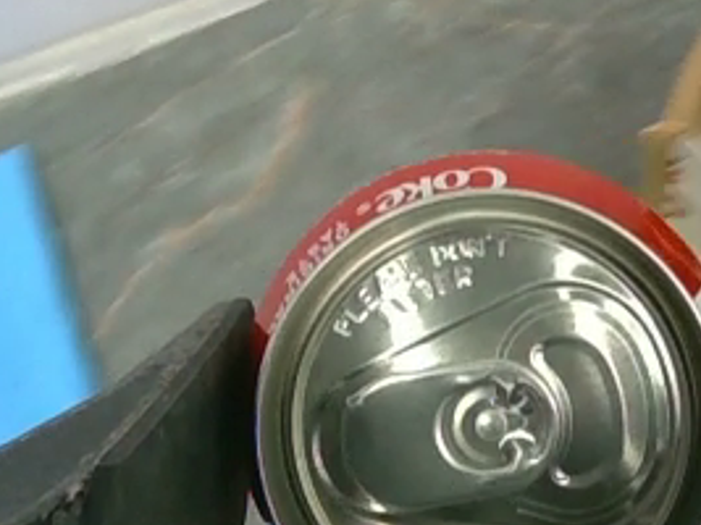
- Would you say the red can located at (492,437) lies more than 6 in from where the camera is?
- No.
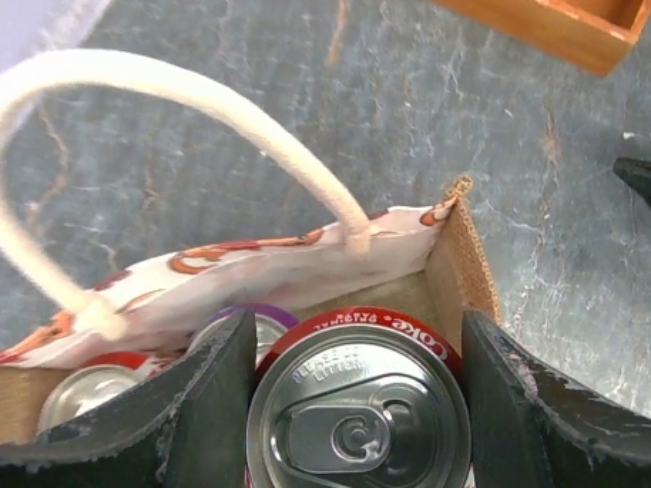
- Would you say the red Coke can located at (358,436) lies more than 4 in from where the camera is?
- Yes.
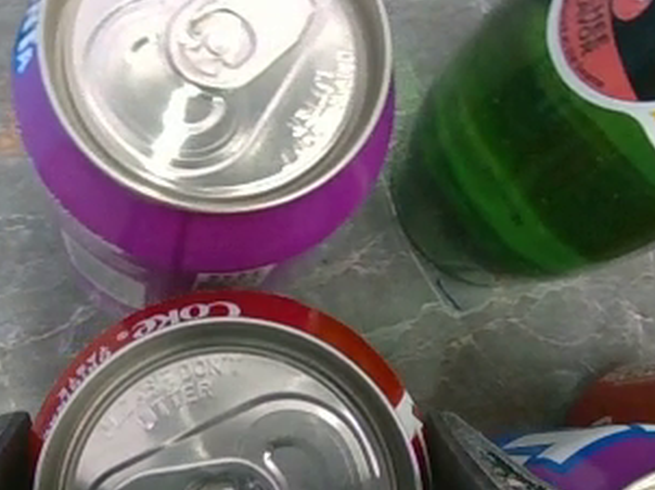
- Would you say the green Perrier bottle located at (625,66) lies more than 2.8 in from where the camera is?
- Yes.
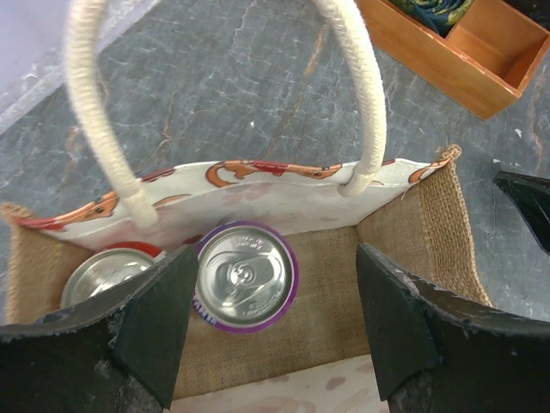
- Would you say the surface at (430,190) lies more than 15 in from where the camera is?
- No.
